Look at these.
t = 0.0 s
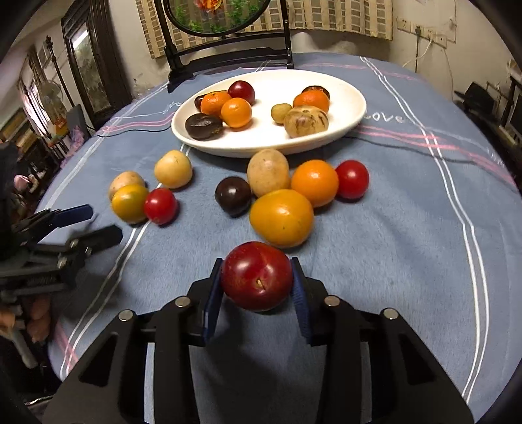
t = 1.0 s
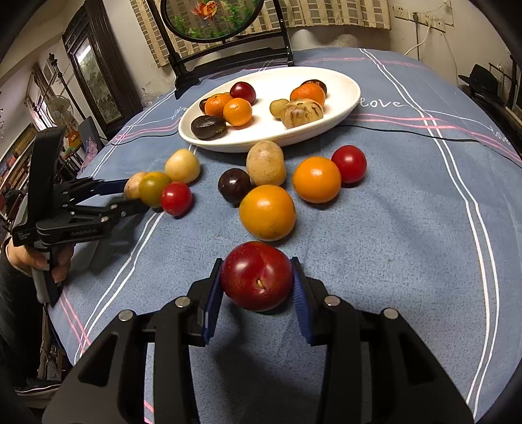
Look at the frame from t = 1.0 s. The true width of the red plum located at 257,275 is 3.9 centimeters.
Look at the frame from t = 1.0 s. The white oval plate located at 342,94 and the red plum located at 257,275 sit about 26.0 centimeters from each other.
